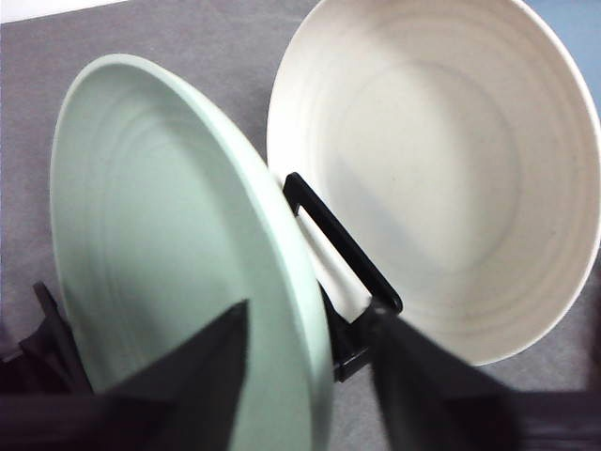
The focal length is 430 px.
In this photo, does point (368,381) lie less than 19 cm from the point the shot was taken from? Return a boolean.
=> False
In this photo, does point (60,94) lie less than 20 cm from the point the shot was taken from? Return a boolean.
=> False
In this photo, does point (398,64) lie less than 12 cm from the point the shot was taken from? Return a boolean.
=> False
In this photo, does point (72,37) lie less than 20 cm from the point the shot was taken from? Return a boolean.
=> False
